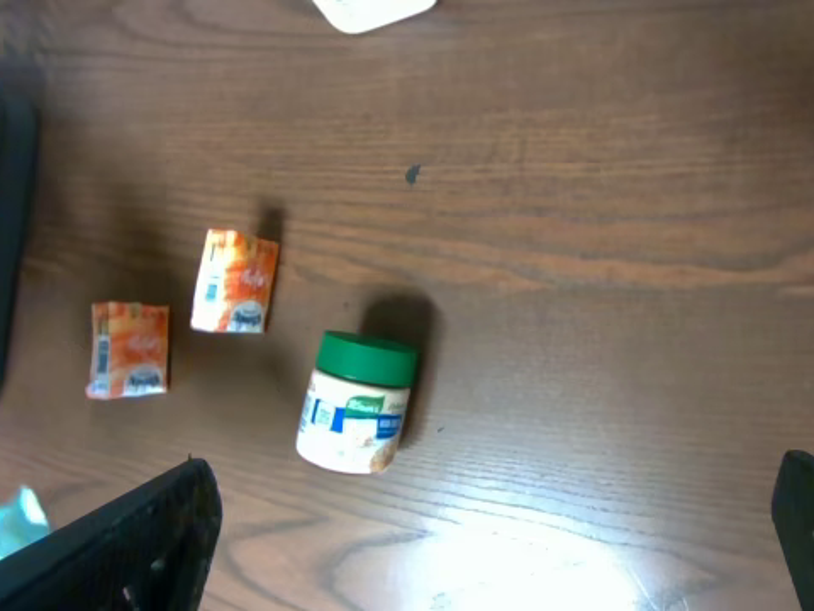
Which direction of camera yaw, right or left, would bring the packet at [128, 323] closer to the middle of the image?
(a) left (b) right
a

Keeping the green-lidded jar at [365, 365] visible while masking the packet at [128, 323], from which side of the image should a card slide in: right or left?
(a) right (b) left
b

